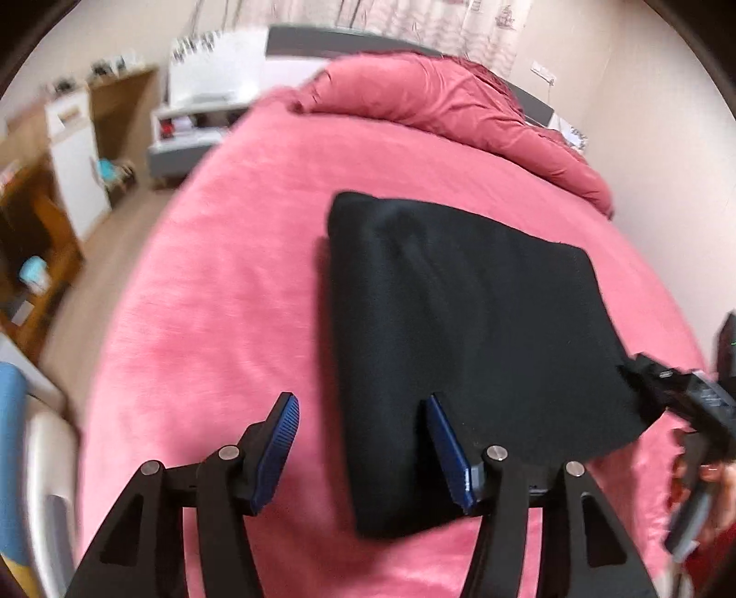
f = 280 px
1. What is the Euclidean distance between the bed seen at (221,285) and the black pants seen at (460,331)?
~21.7 cm
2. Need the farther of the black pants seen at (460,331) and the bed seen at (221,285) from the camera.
the bed
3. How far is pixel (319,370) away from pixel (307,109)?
~83.0 cm
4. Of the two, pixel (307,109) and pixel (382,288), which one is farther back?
pixel (307,109)
